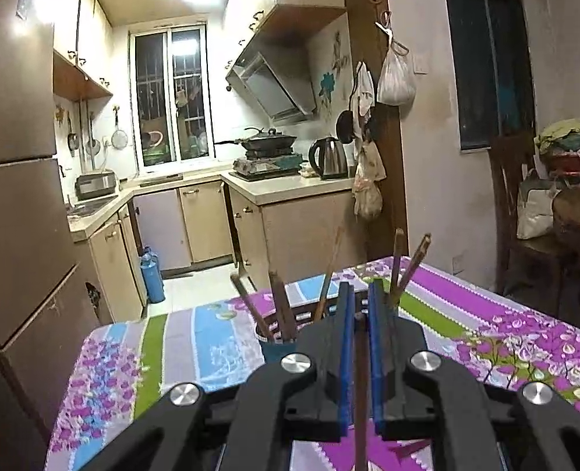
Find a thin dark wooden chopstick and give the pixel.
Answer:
(360, 434)

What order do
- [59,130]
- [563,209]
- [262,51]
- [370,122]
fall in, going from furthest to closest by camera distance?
[59,130] → [262,51] → [370,122] → [563,209]

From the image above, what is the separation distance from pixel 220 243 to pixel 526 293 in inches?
93.03

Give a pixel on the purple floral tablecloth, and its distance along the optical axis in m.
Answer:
(534, 335), 0.421 m

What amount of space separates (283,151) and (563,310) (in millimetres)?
1865

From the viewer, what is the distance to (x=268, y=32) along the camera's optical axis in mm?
1857

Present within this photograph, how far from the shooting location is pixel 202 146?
11.152 feet

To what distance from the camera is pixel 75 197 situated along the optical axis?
257.6 centimetres

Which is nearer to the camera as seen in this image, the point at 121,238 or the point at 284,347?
the point at 284,347

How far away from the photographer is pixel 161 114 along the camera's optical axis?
3187 millimetres

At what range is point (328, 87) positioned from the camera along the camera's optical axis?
1.942m

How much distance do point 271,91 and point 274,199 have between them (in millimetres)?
1147

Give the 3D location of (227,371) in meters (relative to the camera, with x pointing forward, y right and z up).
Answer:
(0.509, -0.100, -0.204)

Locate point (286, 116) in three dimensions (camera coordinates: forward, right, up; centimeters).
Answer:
(248.8, -4.5, 85.3)

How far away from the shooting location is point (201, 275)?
294.8 cm

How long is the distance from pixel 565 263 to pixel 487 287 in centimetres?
55.9

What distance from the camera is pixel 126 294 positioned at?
1.874 metres

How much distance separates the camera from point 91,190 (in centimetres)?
264.1

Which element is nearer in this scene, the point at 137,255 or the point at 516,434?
the point at 516,434

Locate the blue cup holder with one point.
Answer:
[273,349]
